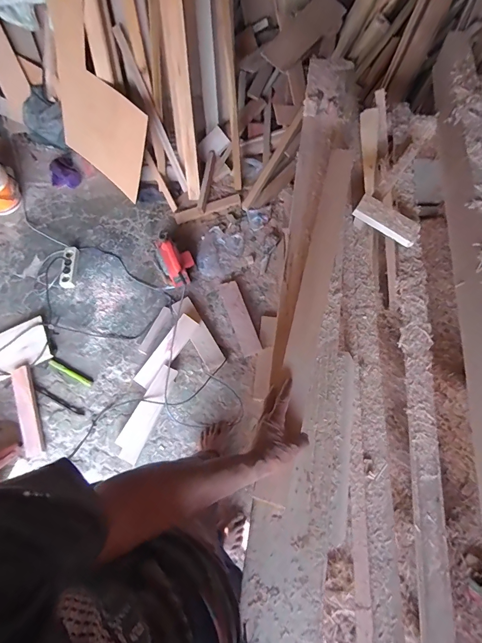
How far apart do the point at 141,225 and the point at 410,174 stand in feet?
4.06

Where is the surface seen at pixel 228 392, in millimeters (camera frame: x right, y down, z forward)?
(-53, 292, 1403)

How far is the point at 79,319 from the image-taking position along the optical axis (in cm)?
154.3

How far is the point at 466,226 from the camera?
34.19 inches

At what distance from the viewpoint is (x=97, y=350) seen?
148.4 centimetres

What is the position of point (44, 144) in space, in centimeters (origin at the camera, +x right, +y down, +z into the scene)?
(-110.6, -99.4, 193.1)

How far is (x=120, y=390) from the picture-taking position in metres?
1.42

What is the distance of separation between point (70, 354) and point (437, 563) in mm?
1427

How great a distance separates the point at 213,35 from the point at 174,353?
4.754ft

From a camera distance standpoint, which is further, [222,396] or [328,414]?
[222,396]

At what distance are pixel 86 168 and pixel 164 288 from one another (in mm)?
893

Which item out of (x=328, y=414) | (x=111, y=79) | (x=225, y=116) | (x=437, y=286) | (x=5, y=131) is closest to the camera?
(x=328, y=414)

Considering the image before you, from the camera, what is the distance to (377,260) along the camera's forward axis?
1.31 metres

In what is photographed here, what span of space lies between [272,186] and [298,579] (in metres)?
1.57

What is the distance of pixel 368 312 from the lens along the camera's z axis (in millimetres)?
872

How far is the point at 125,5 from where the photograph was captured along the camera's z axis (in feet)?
4.80

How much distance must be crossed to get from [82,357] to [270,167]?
124.6 cm

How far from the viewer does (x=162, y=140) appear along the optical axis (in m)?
1.74

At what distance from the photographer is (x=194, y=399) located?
1394 millimetres

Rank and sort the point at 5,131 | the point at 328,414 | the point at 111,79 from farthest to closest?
1. the point at 5,131
2. the point at 111,79
3. the point at 328,414

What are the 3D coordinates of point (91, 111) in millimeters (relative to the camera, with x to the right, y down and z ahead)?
(-750, -1051, 1725)

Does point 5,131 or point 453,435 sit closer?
point 453,435
